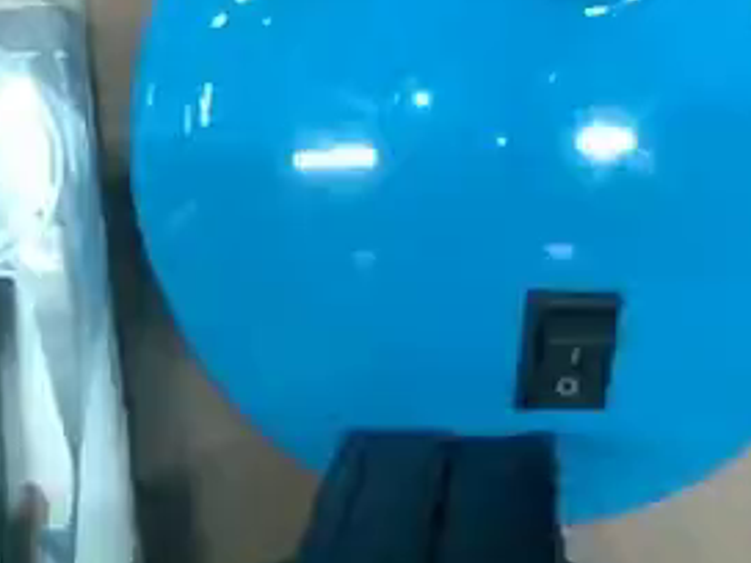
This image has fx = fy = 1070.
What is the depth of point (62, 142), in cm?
17.5
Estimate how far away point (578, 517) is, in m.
0.19
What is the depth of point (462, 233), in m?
0.19
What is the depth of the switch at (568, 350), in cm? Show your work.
Physical size ≈ 1.4 cm
Opposite edges: (522, 345), (612, 355)
Size in pixels = √((612 − 522)² + (355 − 345)²) = 91 px
Depth = focal length × physical size ÷ size in pixels = 1070 × 1.4 ÷ 91 = 16.5 cm
